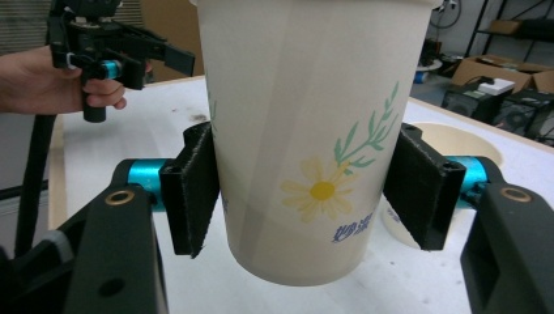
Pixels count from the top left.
Input: Depth reading at the point at (518, 207), in mm?
Output: 62 mm
Input: What's the camera depth reading for the point at (527, 182), in mm?
Output: 299 mm
Input: Given 200 mm, is the point at (162, 152) nearer the camera than that? True or false?
Output: false
Input: At what distance from the camera does the point at (58, 37) appear, in mm?
Output: 242 mm
Input: In terms of distance from the camera, does the point at (247, 119) exceed the point at (435, 51)? True or false?
Output: false
Input: Tell me the distance between the point at (527, 182) and the point at (518, 207). [mm]
Output: 319 mm
Input: Quick one: depth of the point at (440, 66), in mm?
Output: 2865 mm
